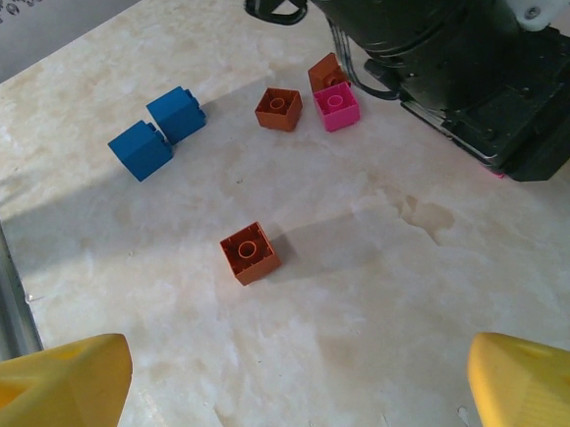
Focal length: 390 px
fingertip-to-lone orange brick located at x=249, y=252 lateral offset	Left 1.4 inches.
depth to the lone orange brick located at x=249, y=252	11.1 inches.
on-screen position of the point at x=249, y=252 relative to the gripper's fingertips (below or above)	Above.
